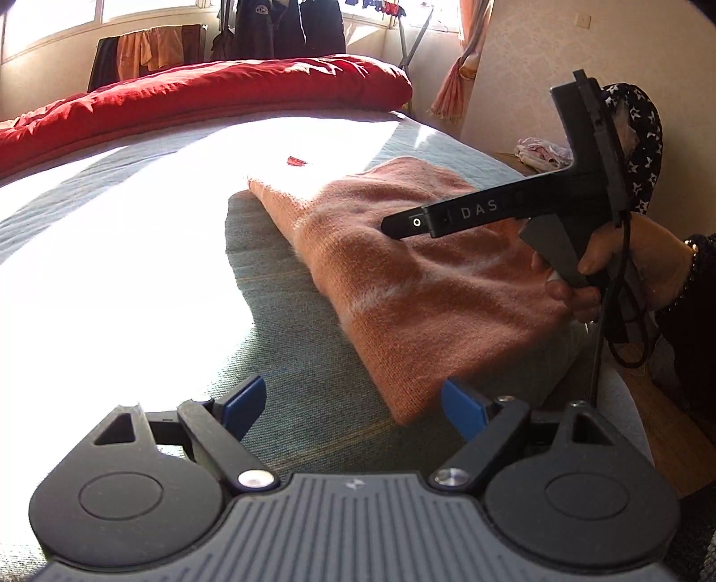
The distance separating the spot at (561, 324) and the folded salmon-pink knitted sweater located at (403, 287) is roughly 138 millimeters.
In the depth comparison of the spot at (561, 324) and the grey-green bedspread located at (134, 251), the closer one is the spot at (561, 324).
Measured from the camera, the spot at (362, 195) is 290 millimeters away.
